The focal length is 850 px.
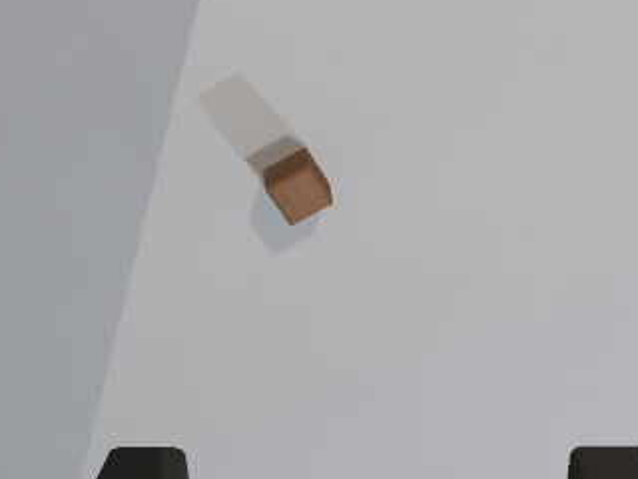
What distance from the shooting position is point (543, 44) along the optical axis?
0.295 metres

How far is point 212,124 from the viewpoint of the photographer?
30.3 centimetres

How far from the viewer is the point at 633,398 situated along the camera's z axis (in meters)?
0.384

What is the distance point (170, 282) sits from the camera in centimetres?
33.5

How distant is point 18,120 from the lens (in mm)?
299

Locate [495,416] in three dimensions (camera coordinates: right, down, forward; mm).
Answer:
(82, 82, 384)

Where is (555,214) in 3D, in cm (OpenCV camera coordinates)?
(9.3, -1.0, 33.0)

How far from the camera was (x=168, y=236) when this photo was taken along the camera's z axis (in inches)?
12.78

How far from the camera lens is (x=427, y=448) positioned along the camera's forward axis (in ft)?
1.285

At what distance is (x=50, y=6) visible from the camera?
0.920 ft

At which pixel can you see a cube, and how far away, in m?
(298,186), 0.298 m
